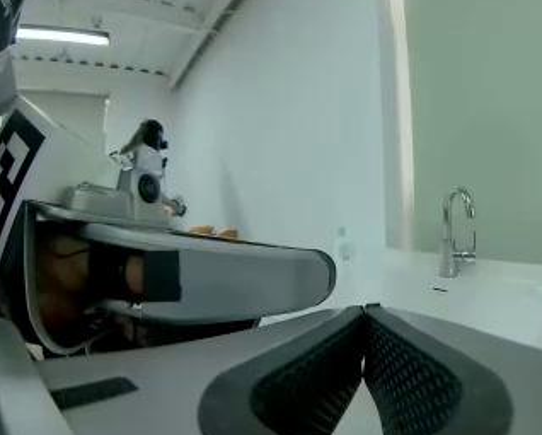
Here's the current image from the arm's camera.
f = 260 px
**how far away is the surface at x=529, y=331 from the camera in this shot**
30.0 centimetres.

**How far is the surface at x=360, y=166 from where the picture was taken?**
93.0 centimetres.

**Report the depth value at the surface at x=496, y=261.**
51.6 centimetres.

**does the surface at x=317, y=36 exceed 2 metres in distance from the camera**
No.

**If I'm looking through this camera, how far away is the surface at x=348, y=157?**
98.0 centimetres.

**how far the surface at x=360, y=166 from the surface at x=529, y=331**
77.6 centimetres.

